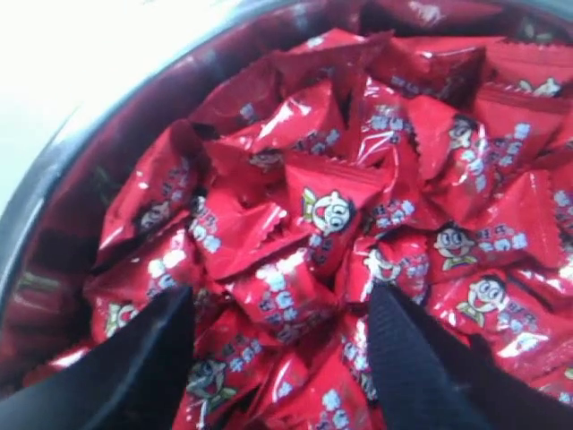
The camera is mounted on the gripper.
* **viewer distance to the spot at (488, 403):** 0.07 meters
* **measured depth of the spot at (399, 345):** 0.09 meters
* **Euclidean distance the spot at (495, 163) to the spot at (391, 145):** 0.03 meters
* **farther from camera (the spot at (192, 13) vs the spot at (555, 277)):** the spot at (555, 277)
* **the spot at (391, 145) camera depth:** 0.13 meters
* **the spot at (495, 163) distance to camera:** 0.14 meters
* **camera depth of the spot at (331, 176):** 0.12 meters
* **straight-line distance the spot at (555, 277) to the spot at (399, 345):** 0.08 meters
